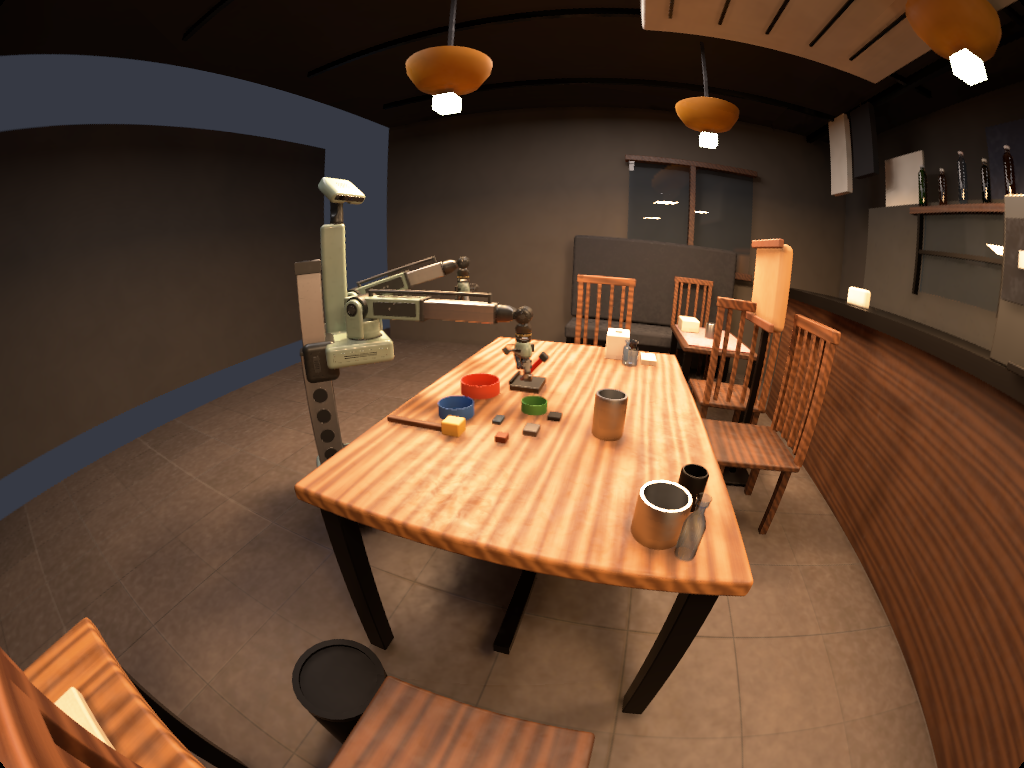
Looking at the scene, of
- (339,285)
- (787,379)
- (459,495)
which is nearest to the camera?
(459,495)

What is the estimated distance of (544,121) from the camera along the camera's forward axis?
3941 mm

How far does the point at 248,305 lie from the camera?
172.67 inches

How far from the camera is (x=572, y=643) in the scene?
3.882 feet

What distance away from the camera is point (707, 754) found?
26.65 inches

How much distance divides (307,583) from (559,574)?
129.9cm

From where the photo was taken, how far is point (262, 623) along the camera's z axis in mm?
1101

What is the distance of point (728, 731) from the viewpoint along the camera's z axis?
0.74 m

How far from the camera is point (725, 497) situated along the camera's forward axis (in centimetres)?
83.4

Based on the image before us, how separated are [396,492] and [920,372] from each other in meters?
2.24

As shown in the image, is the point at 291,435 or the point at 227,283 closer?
the point at 291,435

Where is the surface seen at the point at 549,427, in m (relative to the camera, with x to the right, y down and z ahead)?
(0.119, 0.138, 1.210)

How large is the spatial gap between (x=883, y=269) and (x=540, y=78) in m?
3.74

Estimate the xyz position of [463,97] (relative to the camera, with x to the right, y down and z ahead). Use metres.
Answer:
(-0.562, -3.318, 3.556)

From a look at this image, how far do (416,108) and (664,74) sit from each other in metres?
2.94

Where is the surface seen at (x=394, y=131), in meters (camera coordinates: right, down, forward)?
(-1.672, -3.593, 4.462)

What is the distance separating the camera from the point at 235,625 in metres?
1.05

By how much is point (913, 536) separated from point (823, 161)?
4.50m

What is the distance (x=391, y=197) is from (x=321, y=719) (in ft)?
18.37

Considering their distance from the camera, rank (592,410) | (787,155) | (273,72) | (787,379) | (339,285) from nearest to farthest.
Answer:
1. (592,410)
2. (339,285)
3. (787,379)
4. (273,72)
5. (787,155)

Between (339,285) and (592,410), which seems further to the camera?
(339,285)

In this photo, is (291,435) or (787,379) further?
(291,435)

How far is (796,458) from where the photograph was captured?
1.49 meters
